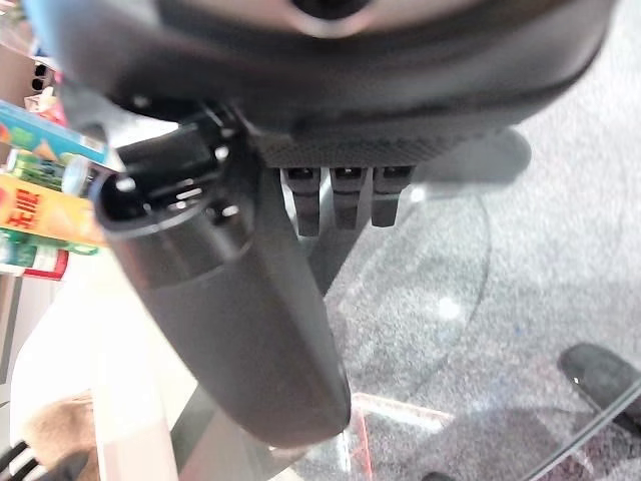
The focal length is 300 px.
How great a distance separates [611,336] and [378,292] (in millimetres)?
348

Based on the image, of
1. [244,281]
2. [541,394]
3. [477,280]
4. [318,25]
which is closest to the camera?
[318,25]

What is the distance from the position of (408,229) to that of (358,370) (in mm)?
293

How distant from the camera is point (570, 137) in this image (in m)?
0.500

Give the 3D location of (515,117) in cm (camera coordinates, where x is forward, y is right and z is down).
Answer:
(5.4, 3.5, -2.3)

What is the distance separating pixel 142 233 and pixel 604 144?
0.655 m

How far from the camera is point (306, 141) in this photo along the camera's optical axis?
6.1cm

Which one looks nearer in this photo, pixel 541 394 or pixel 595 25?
pixel 595 25

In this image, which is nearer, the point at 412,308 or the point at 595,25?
the point at 595,25

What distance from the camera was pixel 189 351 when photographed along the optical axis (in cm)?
7.6

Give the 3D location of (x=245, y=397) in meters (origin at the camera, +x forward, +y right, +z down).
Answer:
(0.086, -0.021, 0.042)

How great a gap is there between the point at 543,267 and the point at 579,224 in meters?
0.082

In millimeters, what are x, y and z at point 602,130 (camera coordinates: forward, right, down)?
(478, 449, -187)

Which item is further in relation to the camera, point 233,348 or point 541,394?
point 541,394

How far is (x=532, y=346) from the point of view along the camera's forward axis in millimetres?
465

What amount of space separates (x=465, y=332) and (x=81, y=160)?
0.706 meters

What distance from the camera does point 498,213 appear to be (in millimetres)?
531

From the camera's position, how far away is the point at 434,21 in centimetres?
4.1

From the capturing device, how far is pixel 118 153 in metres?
0.062

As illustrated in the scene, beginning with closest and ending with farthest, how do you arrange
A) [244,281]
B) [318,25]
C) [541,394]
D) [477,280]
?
[318,25]
[244,281]
[541,394]
[477,280]

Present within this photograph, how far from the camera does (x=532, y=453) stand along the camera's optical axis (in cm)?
43.4

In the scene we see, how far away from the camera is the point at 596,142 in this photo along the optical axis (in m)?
0.480

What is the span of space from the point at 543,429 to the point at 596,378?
10.3cm
